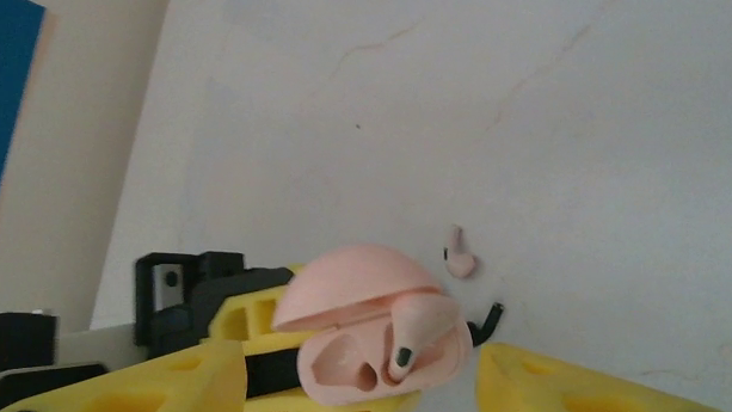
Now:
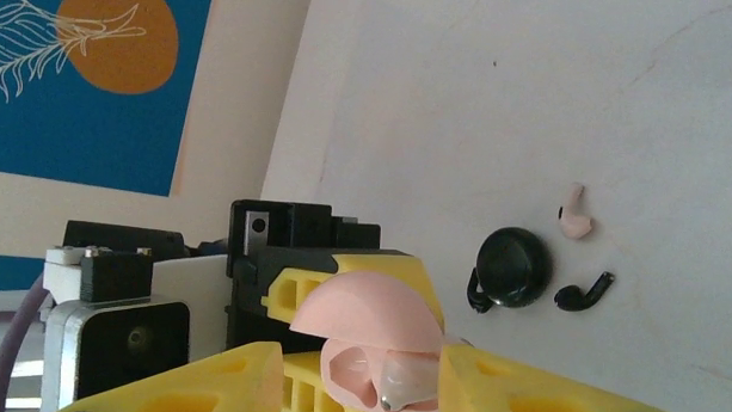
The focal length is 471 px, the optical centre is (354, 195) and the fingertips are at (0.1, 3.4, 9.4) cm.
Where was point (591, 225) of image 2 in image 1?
[474, 262]
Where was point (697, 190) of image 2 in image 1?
[557, 216]
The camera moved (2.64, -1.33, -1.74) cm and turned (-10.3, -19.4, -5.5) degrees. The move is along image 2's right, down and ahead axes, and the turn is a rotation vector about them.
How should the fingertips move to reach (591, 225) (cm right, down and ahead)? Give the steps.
Same point in image 1: (474, 262)
Lens distortion: small
Corrected for the turn = (474, 262) rotated by (10.3, 19.4, 5.5) degrees = (661, 201)
Parallax in x = 661 - 591 = 70 px
Pixels from centre = 661 - 354 = 307 px
Depth = (focal length · move right - pixels from centre · move ahead) / parallax = (471 · 2.64 - 307 · (-1.74)) / 70 = (1243.44 - (-534.18)) / 70 = 1777.62 / 70 = 25.4 cm
Right of the camera = (x - centre x) · depth / focal length = (591 - 354) · 25.4 / 471 = 12.8 cm
Down from the camera = (y - centre y) · depth / focal length = (225 - 195) · 25.4 / 471 = 1.6 cm
Offset = (right, down, depth) - fingertips = (12.8, 1.6, 25.4) - (0.1, 3.4, 9.4) = (12.7, -1.8, 16.0) cm
Between the fingers? no
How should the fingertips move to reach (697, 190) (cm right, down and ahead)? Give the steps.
Same point in image 1: (557, 216)
Lens distortion: small
Corrected for the turn = (557, 216) rotated by (10.3, 19.4, 5.5) degrees = (791, 158)
Parallax in x = 791 - 697 = 94 px
Pixels from centre = 791 - 354 = 437 px
Depth = (focal length · move right - pixels from centre · move ahead) / parallax = (471 · 2.64 - 437 · (-1.74)) / 94 = (1243.44 - (-760.38)) / 94 = 2003.82 / 94 = 21.3 cm
Right of the camera ≈ 15.7 cm
Down from the camera ≈ -0.2 cm
Offset = (right, down, depth) - fingertips = (15.7, -0.2, 21.3) - (0.1, 3.4, 9.4) = (15.6, -3.6, 11.9) cm
Between the fingers? no
